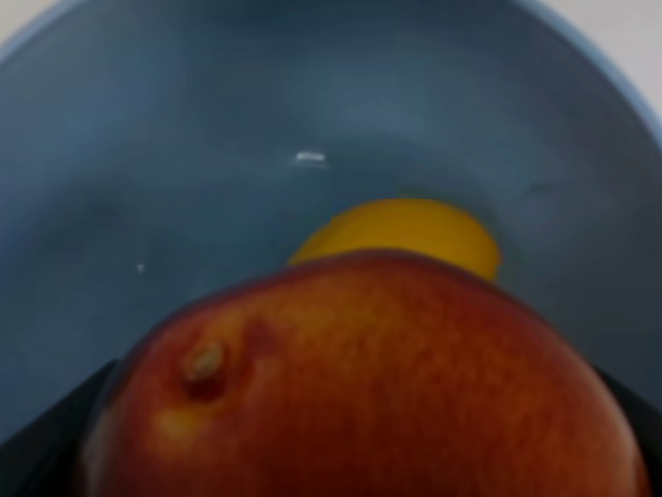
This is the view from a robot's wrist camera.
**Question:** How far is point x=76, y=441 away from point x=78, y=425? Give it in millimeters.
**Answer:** ~3 millimeters

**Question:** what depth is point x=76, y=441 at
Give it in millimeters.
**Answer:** ~103 millimeters

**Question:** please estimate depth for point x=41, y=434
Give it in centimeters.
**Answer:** ~9.7 centimeters

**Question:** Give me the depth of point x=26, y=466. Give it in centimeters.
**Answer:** ~9.0 centimeters

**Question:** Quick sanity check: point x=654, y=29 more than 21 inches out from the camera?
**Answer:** no

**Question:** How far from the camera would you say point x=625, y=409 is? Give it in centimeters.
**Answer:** ~10.7 centimeters

